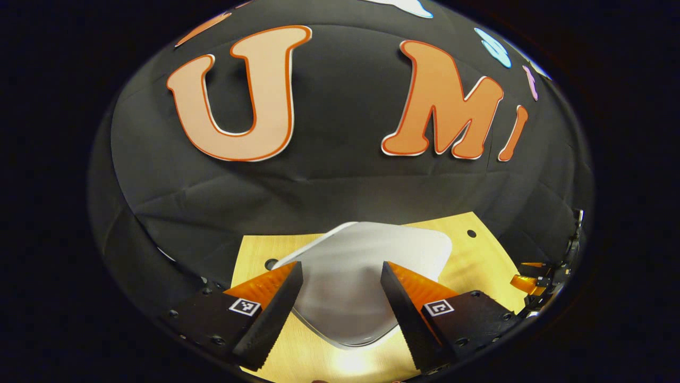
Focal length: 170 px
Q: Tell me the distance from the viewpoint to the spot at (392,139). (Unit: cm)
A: approx. 32.0 centimetres
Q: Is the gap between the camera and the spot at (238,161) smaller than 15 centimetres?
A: no
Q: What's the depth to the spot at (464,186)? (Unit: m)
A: approx. 0.517 metres
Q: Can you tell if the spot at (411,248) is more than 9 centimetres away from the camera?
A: yes
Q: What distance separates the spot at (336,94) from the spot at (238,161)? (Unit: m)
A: approx. 0.262 metres
